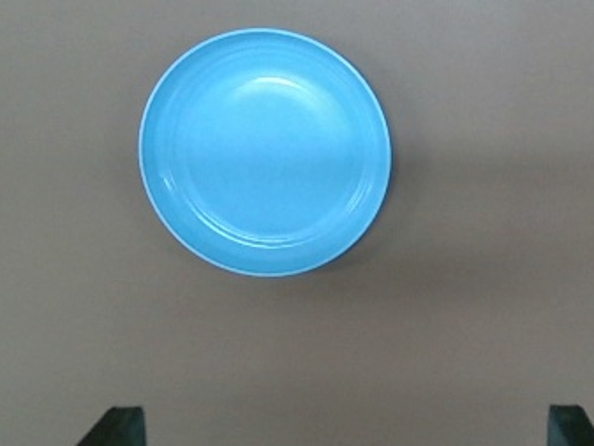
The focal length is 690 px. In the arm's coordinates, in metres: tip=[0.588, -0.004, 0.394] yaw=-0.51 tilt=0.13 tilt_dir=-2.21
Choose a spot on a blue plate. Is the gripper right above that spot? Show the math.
Blue plate: at (265, 150)
Where the gripper would land: (386, 139)
Offset right in the image ~ -0.098 m
Offset up in the image ~ -0.010 m
Image right, in the arm's axes = (cos(yaw), sin(yaw)) = (cos(-0.51), sin(-0.51)) = (0.873, -0.488)
Image up, in the arm's axes = (-sin(yaw), cos(yaw)) = (0.488, 0.873)
Move = offset right * image right + offset up * image up = -0.098 * (0.873, -0.488) + (-0.010) * (0.488, 0.873) = (-0.090, 0.039) m
New position = tip + move = (0.588, -0.004) + (-0.090, 0.039) = (0.498, 0.035) m
Length of the move = sqrt((-0.090)**2 + 0.039**2) = 0.098 m
Lined up (within 0.02 m)? 0.098 >= 0.02, so no
